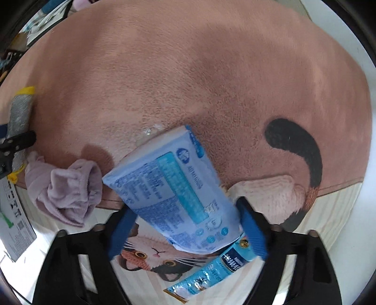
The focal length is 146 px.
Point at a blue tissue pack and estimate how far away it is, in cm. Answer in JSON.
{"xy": [173, 189], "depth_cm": 8.9}
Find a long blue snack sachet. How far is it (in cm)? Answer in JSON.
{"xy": [209, 274], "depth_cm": 14.0}
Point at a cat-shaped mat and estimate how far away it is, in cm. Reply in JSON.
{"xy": [152, 253], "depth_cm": 15.5}
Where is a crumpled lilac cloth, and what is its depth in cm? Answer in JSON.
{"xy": [68, 188], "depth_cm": 9.1}
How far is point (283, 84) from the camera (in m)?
0.100
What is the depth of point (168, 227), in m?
0.096
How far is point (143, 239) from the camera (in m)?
0.148
